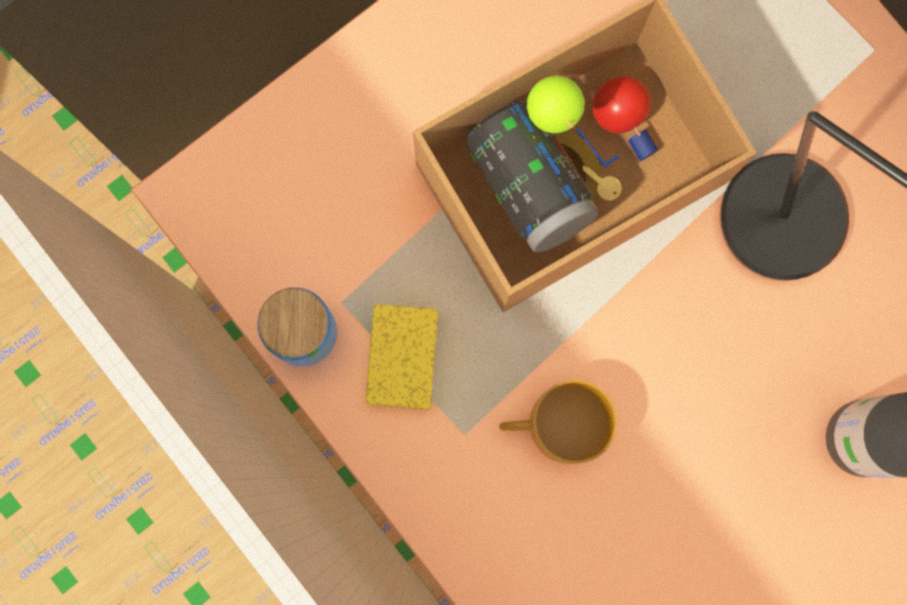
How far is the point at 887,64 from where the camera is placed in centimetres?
175.2

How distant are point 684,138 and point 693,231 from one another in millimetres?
108

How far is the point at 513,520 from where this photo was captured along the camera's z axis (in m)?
1.689

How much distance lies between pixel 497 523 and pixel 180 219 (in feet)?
1.650

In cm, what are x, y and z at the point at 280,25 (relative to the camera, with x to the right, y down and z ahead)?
(-25.7, -41.1, 221.5)

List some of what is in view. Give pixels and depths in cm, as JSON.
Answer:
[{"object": "jar", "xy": [297, 327], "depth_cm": 159.1}, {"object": "key", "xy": [606, 185], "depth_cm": 167.3}]

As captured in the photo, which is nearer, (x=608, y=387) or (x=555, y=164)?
(x=555, y=164)

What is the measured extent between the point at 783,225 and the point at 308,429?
102.6 cm

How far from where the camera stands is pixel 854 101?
1746mm

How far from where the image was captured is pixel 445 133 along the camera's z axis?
1.633 m

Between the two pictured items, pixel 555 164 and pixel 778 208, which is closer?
pixel 555 164

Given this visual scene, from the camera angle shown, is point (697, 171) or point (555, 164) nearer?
point (555, 164)

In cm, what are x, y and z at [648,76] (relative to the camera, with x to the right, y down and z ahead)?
(22.8, -26.4, 174.2)

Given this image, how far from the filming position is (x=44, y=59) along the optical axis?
174.9cm

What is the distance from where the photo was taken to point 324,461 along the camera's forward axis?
2.384 metres

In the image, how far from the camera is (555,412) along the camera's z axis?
1.699m

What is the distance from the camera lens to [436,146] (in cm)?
166.7

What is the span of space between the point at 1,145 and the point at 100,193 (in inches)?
7.42
